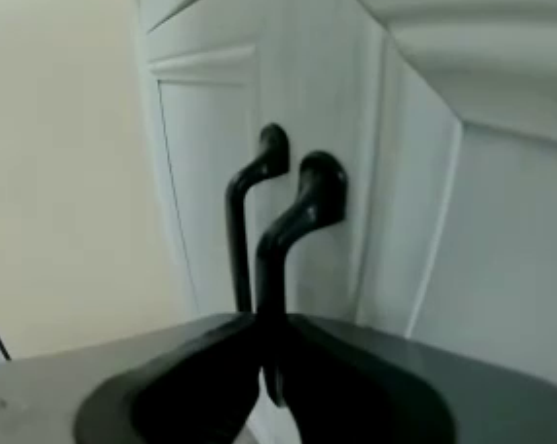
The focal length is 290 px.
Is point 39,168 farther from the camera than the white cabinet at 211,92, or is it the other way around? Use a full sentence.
Ranking point 39,168 and the white cabinet at 211,92 by depth, the farther comes out as point 39,168.
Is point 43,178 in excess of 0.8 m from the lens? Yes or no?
no
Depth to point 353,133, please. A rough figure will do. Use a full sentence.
The camera sees point 353,133 at a depth of 0.08 m.
